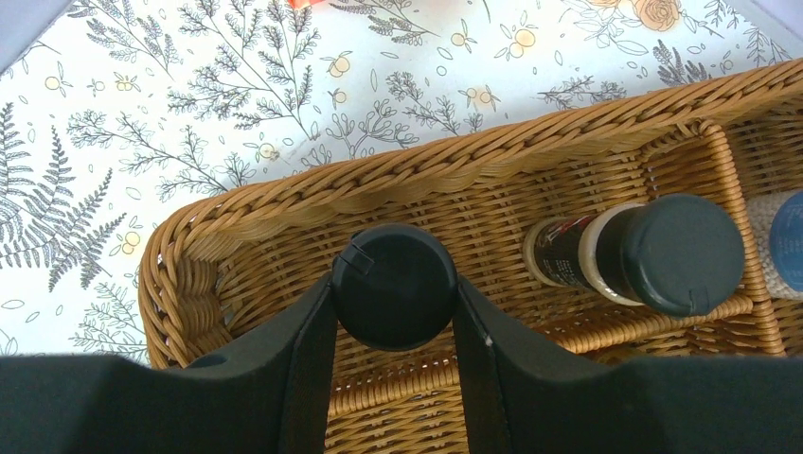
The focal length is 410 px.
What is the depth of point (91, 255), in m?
0.24
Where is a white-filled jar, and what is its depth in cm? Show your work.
Position in the image: (776, 208)
Edges: (775, 194), (775, 297)
Size in the image = 297 - 194 = 103 px
Real size ≈ 5.5 cm
Distance = focal length * real size / size in the image = 410 * 5.5 / 103 = 21.9 cm
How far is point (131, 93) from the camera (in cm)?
24.3
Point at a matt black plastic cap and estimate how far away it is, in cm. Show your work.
Position in the image: (394, 273)
Edges: (394, 224), (394, 350)
Size in the image = 350 - 224 = 126 px
Real size ≈ 3.9 cm
Distance = focal length * real size / size in the image = 410 * 3.9 / 126 = 12.7 cm
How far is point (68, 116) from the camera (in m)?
0.24
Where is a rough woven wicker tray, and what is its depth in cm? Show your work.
Position in the image: (701, 136)
Edges: (167, 220), (744, 208)
Size in the image = sqrt((744 - 167)^2 + (220 - 208)^2) = 577 px
Real size ≈ 26.0 cm
Distance = focal length * real size / size in the image = 410 * 26.0 / 577 = 18.5 cm
